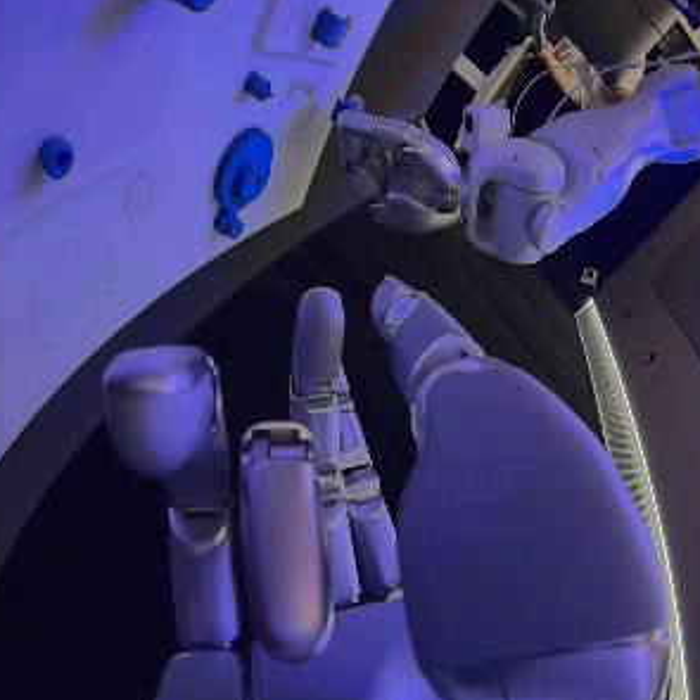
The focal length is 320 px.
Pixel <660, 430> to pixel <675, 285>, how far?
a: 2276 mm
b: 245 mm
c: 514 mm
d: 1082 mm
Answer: d
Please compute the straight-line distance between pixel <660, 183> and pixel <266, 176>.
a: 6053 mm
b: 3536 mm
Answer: b
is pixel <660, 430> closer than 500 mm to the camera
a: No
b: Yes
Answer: a
